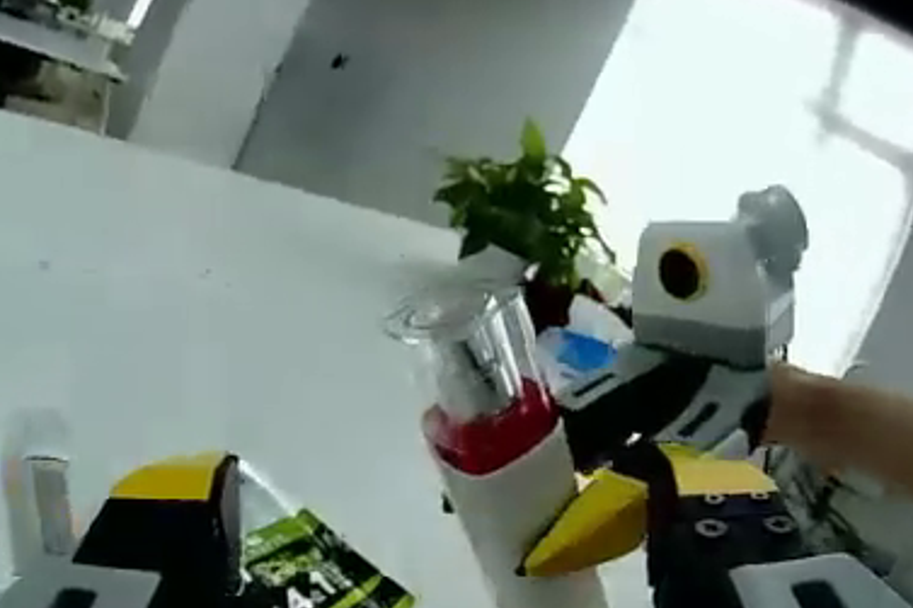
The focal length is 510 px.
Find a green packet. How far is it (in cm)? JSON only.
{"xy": [318, 604], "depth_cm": 22.2}
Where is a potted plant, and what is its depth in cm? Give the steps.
Location: (521, 204)
Opposite edges: (468, 158), (578, 272)
Span in pixels = √((578 − 468)² + (272 − 158)²) = 158 px
Actual span ≈ 32.8 cm
Depth = focal length × actual span ÷ span in pixels = 510 × 32.8 ÷ 158 = 105.9 cm
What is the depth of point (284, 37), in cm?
264.2
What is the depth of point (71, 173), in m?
0.610
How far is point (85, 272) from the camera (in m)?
0.415
